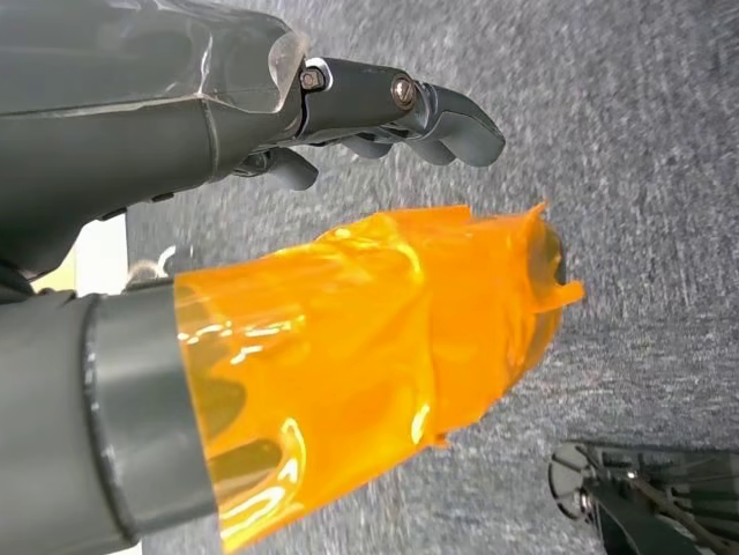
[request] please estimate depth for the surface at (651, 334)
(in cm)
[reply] It's 55.4 centimetres away.
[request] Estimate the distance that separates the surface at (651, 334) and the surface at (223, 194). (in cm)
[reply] It comes to 80.0 centimetres.
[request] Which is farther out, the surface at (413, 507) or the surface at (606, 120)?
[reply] It's the surface at (413, 507).
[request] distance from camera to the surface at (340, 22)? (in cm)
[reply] Close to 83.4 centimetres.
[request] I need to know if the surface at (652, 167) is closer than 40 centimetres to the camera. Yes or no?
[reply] No.
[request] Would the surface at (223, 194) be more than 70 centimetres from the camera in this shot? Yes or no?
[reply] Yes.
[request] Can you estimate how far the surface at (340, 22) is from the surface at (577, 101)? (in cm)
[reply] Looks like 43.5 centimetres.
